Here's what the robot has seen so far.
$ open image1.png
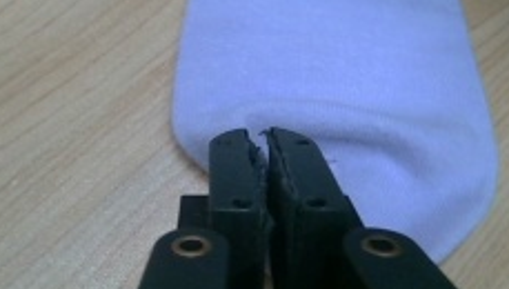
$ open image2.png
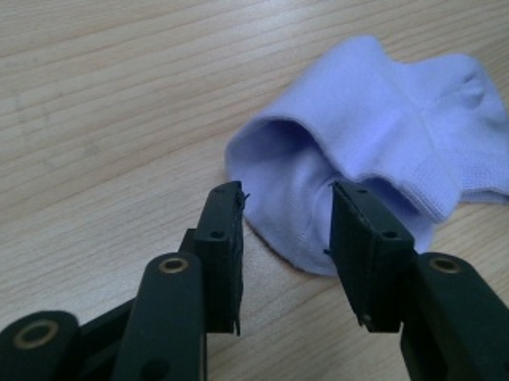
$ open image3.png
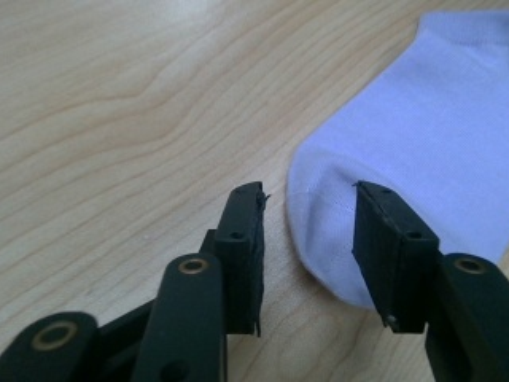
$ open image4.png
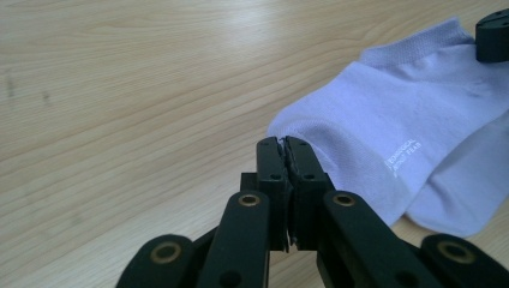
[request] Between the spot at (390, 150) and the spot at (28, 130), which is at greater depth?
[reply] The spot at (28, 130)
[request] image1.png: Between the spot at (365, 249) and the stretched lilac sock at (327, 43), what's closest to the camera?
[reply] The spot at (365, 249)
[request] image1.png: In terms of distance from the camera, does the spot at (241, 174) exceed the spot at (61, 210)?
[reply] No
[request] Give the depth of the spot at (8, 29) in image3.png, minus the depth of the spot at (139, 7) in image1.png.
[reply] 0.027 m
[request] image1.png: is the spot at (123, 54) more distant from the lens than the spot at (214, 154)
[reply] Yes
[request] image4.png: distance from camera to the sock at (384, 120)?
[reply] Approx. 0.164 m
